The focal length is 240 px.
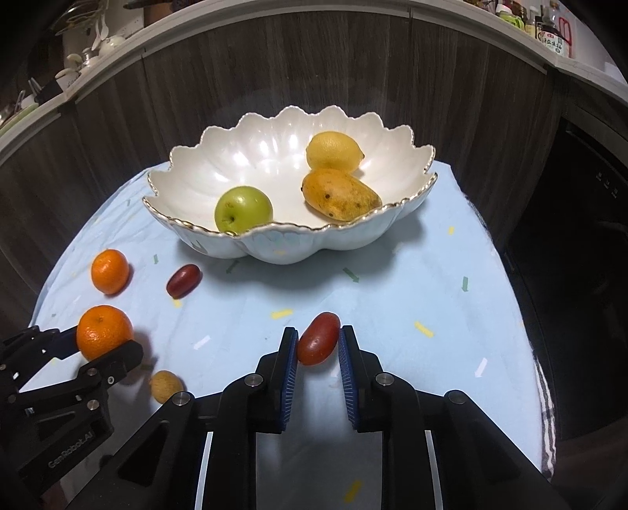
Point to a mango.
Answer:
[340, 194]

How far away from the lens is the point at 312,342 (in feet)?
0.367

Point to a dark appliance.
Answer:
(589,275)

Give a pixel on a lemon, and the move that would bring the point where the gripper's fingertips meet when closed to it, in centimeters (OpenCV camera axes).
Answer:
(334,151), offset (1.7, -16.0, 10.2)

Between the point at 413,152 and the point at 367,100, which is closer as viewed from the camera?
the point at 413,152

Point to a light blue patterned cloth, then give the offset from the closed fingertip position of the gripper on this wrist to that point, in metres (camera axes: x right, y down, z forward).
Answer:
(432,283), offset (0.088, -0.027, 0.043)

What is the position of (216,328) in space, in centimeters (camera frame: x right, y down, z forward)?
(-7.2, 4.2, 15.9)

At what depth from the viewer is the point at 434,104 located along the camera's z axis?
0.374 meters

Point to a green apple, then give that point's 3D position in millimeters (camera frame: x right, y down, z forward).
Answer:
(243, 209), at (-55, -46, 173)

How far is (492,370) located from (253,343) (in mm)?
162

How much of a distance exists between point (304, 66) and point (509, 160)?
530 millimetres

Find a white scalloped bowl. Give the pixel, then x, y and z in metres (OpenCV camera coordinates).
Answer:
[283, 245], at (-0.019, -0.014, 0.134)

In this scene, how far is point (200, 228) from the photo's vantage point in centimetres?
12.8

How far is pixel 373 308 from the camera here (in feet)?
0.534

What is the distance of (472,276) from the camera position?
6.70 inches

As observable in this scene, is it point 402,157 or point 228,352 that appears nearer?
point 228,352

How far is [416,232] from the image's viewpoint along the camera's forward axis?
20.9cm

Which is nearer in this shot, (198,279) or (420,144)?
(198,279)

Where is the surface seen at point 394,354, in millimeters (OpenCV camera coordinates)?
(48, 53, 140)

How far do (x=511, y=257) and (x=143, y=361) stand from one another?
0.837 metres

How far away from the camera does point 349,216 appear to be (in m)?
0.201

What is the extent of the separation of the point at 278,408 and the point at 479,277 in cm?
18.3

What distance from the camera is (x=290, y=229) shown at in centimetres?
11.9
